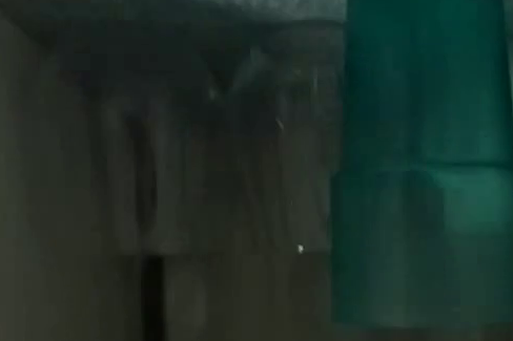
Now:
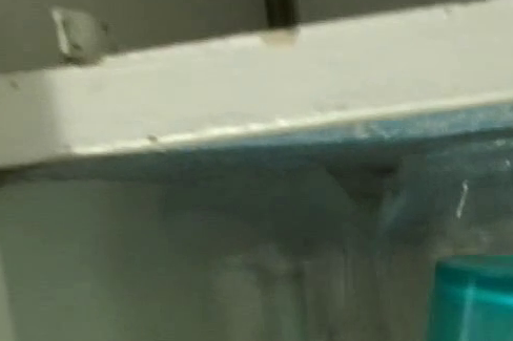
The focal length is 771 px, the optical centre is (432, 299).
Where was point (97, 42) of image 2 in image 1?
out of view
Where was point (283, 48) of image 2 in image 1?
out of view
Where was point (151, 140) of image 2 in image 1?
out of view
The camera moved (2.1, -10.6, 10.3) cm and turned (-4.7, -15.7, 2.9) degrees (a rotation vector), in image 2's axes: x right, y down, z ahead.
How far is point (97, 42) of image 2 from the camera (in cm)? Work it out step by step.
In image 1: out of view, so can't triangulate
Depth by eye ≈ 19.3 cm
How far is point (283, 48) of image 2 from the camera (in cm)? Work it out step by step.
In image 1: out of view, so can't triangulate
Depth by eye ≈ 17.6 cm
